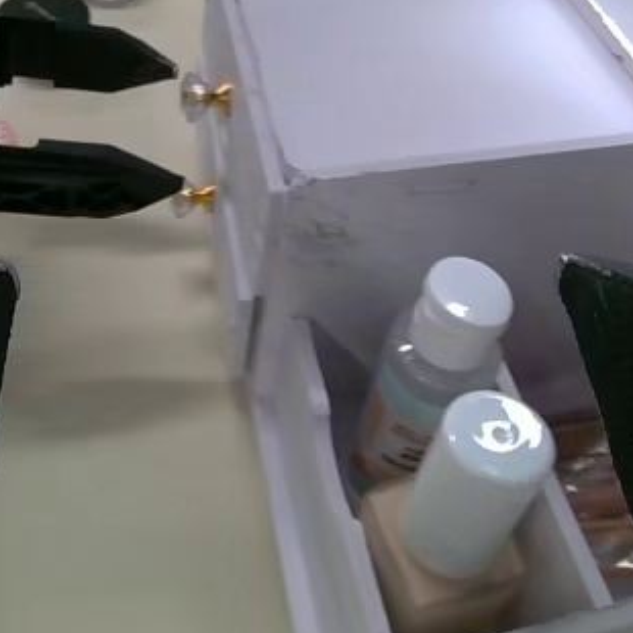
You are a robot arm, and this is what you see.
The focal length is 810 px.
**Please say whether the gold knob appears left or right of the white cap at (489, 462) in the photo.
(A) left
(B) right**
A

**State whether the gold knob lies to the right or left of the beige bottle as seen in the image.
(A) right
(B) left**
B

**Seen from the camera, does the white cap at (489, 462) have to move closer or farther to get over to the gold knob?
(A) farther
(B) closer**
A

